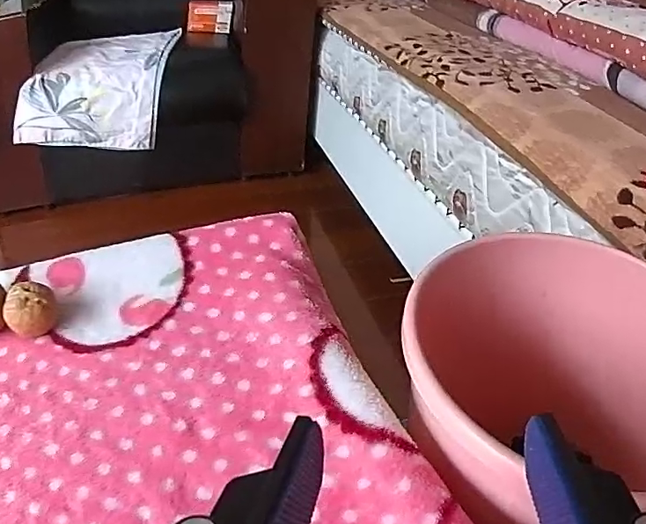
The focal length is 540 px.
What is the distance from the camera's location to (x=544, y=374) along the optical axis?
1.322 feet

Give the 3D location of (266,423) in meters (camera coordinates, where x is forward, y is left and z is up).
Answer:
(0.266, 0.030, -0.081)

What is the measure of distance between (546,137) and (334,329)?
0.435 meters

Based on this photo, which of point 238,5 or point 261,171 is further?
point 261,171

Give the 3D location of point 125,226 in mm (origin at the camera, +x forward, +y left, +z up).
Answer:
(1310, 503, 93)

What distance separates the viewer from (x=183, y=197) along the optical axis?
142.3cm

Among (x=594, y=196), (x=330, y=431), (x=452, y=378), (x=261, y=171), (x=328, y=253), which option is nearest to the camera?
(x=330, y=431)

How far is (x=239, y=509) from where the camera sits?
85mm

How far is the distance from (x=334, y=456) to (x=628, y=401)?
26.3 centimetres

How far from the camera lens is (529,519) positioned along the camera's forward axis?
0.744 feet

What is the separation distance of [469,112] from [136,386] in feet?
1.981

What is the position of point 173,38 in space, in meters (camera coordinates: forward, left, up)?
(1.392, 0.437, 0.619)

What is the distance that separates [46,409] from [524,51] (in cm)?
98.2

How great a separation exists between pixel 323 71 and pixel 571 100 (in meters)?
0.797

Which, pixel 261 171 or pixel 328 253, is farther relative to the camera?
pixel 261 171

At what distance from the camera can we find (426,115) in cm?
86.4

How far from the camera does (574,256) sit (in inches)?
14.17

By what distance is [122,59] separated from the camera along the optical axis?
1.242 meters

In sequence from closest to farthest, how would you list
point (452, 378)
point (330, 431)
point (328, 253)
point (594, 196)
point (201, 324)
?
point (330, 431) → point (201, 324) → point (452, 378) → point (594, 196) → point (328, 253)

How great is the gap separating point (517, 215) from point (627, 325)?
329 mm

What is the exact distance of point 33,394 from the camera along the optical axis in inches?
10.74

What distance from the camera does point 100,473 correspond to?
0.779 feet

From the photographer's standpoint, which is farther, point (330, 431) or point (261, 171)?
point (261, 171)
